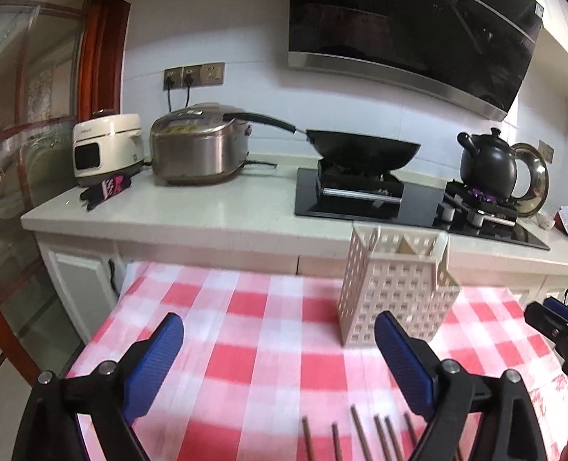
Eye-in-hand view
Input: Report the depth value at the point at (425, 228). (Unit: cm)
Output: 44.3cm
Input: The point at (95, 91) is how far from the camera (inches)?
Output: 28.8in
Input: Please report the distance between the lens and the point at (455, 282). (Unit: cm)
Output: 26.7cm
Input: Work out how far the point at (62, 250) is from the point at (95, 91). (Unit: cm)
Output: 73.5cm
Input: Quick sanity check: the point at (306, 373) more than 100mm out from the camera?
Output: yes
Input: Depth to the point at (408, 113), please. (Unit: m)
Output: 0.811m
